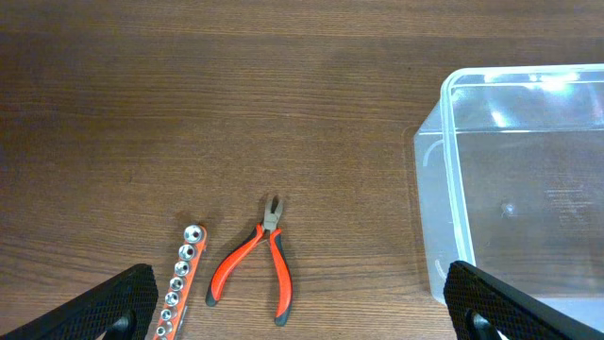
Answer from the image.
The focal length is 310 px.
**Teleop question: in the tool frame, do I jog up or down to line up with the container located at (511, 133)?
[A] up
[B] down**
B

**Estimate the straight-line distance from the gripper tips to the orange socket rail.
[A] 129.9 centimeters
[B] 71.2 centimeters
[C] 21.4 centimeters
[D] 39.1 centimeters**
C

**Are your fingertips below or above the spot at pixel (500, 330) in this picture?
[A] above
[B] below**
A

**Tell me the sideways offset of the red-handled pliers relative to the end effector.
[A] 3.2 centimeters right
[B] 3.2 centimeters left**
B

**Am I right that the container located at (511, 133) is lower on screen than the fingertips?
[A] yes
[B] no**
B

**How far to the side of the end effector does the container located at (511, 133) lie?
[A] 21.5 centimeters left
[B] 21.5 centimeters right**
B

